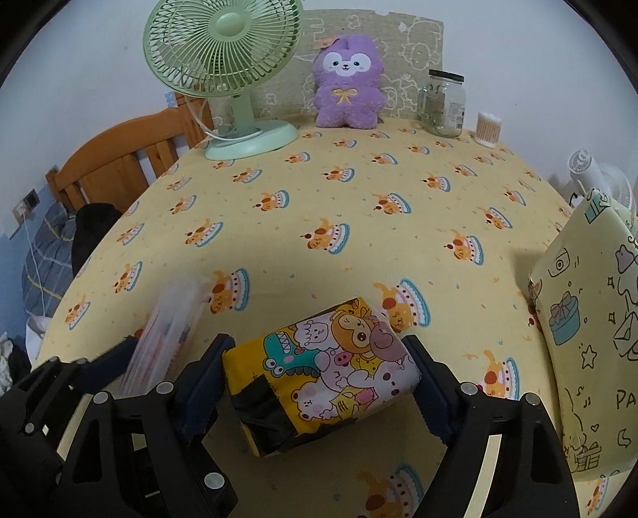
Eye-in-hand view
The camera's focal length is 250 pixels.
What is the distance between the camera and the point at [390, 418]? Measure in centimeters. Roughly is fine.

10 cm.

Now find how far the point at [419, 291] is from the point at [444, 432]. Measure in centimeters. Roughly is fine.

10 cm.

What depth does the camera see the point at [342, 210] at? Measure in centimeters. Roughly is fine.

22 cm.

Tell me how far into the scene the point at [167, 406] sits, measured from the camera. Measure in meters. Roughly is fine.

0.06 m.

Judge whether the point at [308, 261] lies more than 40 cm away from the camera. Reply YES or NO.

NO.

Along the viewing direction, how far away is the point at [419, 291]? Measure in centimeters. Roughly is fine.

15 cm.

